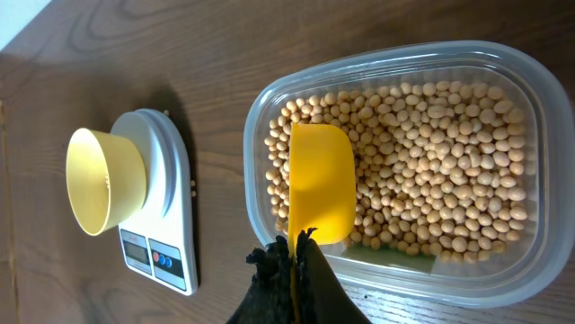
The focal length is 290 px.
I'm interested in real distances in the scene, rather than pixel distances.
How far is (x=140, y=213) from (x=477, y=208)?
0.341 m

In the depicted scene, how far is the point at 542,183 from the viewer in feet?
0.389

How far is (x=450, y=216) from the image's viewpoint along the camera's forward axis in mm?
148

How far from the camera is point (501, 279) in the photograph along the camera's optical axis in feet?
0.393

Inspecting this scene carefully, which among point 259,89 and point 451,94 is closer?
point 451,94

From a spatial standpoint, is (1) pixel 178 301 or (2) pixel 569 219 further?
(1) pixel 178 301

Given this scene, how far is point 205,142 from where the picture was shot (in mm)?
327

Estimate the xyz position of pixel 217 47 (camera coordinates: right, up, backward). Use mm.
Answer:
(-71, 119, -307)

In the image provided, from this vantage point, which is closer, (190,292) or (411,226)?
(411,226)

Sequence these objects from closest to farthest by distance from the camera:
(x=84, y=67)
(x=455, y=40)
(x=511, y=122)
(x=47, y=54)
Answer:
1. (x=511, y=122)
2. (x=455, y=40)
3. (x=84, y=67)
4. (x=47, y=54)

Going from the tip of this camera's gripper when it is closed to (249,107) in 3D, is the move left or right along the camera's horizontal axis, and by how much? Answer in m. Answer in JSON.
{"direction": "left", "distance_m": 0.034}

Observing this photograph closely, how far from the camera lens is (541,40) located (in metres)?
0.159

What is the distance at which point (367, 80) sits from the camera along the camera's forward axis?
161 millimetres

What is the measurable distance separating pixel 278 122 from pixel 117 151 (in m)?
0.205

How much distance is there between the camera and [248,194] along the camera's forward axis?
19.1 cm

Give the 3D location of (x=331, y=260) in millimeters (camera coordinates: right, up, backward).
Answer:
(28, -59, -171)

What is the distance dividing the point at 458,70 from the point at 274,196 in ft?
0.418

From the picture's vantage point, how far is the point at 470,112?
0.140 m

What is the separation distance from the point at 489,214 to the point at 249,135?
140mm

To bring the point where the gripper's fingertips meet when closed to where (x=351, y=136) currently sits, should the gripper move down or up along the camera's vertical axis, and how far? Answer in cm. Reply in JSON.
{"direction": "up", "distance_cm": 4.9}

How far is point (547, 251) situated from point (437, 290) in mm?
45

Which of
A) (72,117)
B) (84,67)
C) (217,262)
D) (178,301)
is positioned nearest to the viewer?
(217,262)

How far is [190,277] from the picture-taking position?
1.093 ft

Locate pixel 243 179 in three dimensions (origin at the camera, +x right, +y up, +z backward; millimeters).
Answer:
(-42, -20, -296)

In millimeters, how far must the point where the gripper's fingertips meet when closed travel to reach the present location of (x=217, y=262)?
256

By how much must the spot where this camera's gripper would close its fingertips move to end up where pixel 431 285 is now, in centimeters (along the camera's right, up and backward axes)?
(6.9, -2.4, -4.0)

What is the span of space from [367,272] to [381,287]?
0.43 inches
